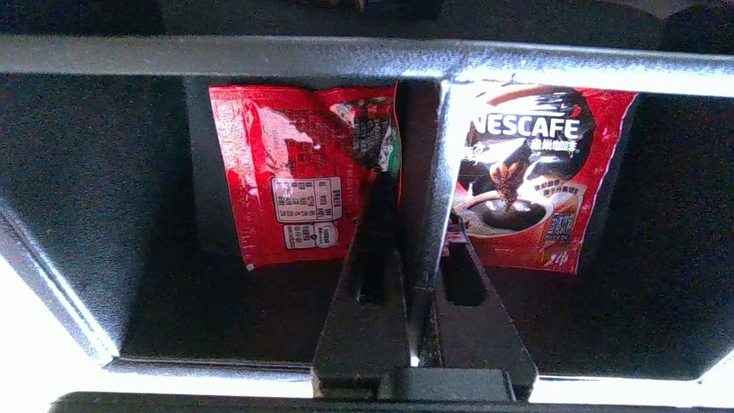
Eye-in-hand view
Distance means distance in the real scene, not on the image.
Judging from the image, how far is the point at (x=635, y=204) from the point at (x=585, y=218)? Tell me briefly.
5 cm

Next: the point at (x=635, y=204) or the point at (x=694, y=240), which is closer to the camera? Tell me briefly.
Looks like the point at (x=694, y=240).

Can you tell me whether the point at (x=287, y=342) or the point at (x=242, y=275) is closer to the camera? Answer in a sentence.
The point at (x=287, y=342) is in front.

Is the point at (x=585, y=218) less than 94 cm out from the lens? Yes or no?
yes

